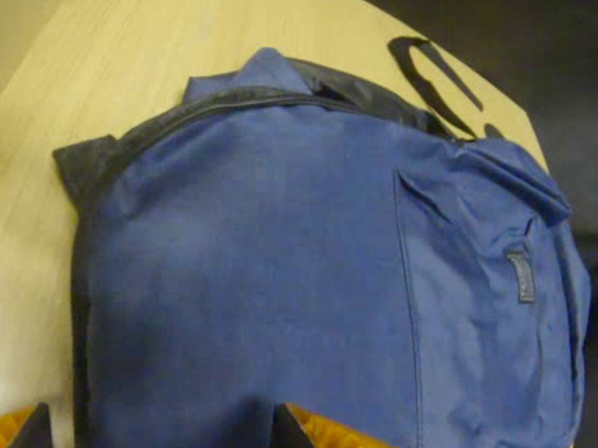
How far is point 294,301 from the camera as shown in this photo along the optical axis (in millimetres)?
208

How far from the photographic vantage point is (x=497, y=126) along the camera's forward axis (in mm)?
525

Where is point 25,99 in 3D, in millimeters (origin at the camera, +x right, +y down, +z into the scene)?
(-152, -84, 214)

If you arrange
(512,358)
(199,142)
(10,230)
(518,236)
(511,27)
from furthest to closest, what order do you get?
(511,27) > (518,236) > (512,358) > (199,142) > (10,230)

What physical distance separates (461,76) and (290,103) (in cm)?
38.1

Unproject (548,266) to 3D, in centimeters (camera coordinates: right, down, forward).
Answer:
(23.3, 4.2, 36.4)

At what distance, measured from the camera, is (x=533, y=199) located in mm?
367

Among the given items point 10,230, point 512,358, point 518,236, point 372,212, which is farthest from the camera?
point 518,236

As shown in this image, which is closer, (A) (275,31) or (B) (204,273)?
(B) (204,273)

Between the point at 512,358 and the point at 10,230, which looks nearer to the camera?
the point at 10,230

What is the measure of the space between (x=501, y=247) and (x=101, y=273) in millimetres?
290

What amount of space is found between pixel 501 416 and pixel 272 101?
27.0 centimetres

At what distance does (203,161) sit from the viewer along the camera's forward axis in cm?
22.0

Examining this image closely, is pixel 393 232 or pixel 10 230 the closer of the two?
pixel 10 230

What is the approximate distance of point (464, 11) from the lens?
1.572 feet

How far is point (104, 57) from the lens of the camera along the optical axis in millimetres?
253

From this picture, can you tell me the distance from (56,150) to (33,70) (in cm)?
7.8

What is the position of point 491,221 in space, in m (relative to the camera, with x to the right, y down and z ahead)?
(0.153, -0.002, 0.330)

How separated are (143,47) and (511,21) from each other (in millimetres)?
467

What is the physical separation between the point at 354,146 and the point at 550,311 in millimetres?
244

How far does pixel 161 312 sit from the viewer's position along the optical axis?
18.0cm

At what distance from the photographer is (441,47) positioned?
0.544 m

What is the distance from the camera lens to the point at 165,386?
167 millimetres
